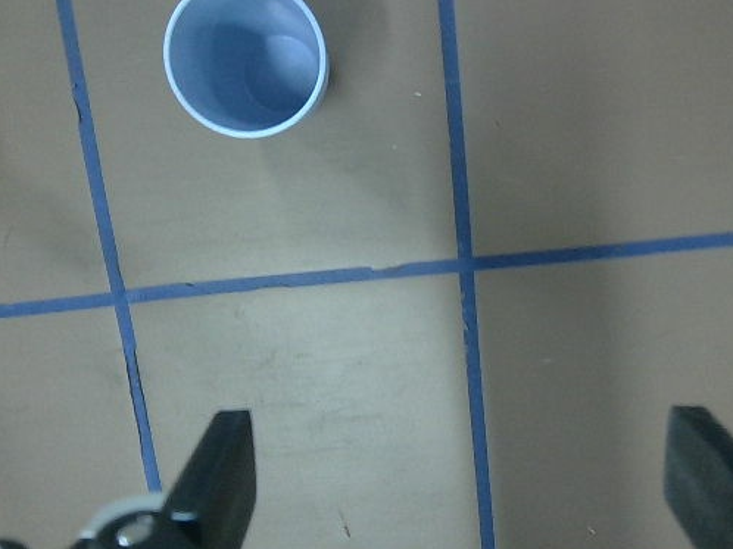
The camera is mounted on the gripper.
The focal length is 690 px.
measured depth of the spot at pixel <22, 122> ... 0.463 m
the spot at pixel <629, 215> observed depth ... 0.436 m
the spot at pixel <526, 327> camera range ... 0.460 m
